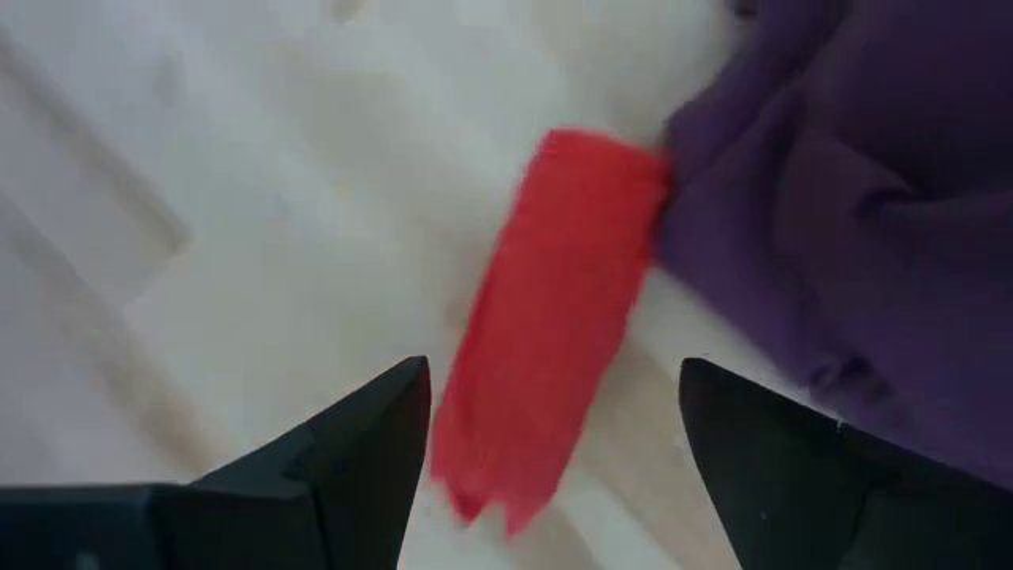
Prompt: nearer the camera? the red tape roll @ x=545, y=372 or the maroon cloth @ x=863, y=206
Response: maroon cloth

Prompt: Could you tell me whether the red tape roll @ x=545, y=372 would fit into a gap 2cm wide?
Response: No

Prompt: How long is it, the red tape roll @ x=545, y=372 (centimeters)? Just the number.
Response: 14

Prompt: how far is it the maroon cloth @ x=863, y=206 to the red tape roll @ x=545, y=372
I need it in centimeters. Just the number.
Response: 10

